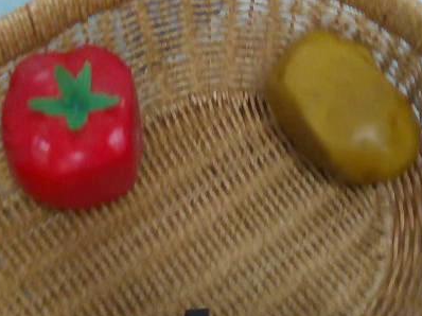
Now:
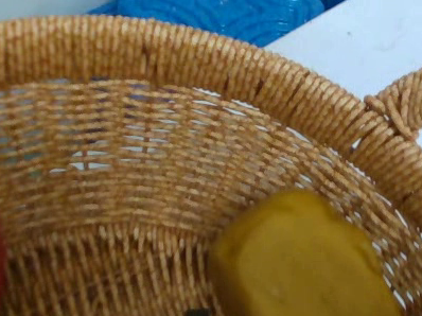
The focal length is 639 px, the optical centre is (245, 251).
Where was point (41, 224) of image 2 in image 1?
[154, 100]
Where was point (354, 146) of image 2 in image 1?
out of view
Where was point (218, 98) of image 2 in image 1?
out of view
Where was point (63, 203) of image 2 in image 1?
[164, 84]
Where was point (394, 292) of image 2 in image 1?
[393, 87]
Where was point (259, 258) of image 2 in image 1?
[298, 74]
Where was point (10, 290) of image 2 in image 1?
[144, 143]
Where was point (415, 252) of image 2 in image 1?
[399, 54]
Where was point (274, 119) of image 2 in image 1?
out of view
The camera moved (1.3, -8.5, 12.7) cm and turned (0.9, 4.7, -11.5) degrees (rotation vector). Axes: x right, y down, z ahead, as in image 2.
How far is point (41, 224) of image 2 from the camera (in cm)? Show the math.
Same point in image 1: (154, 100)
Lens distortion: small
Without the rotation = (154, 100) rotated by (-0.9, -4.7, 11.5) degrees = (132, 88)
Parallax in y = 88 - 224 = -136 px
Pixels from centre = 88 - 251 = -163 px
Depth = (focal length · move down - pixels from centre · move ahead) / parallax = (639 · (-8.5) - (-163) · 12.7) / (-136) = (-5431.5 - (-2070.1)) / (-136) = -3361.4 / (-136) = 24.7 cm
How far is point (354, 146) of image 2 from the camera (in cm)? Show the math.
Same point in image 1: out of view, so can't triangulate
Depth by eye ≈ 22.7 cm
